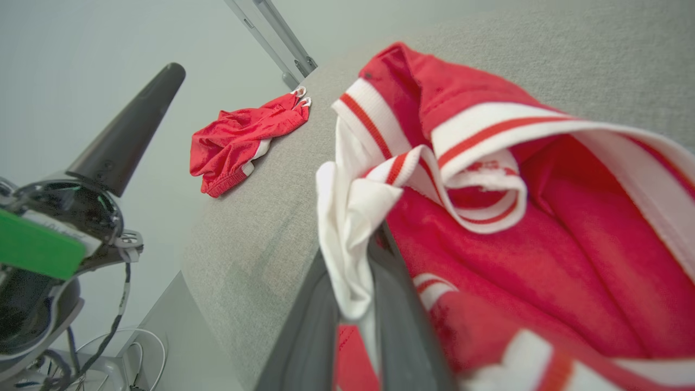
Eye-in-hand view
**dist the spot at <371, 150> to the spot at <294, 123> in inches?**
12.3 in.

**How far away does the spot at <371, 150> sit from the point where this was shot in inches?**
4.1 in.

**what depth is the spot at <296, 101> at
(Unit: inches)**
18.2 in.

**distance camera the spot at <55, 324>
(Unit: inches)**
5.4 in.

**Can you tell how far the spot at <328, 322> is from the camera in inches?**
2.5 in.

**distance from camera to the spot at <305, 214> in inches?**
10.6 in.

**distance from camera to the spot at <294, 123> in inches?**
15.4 in.

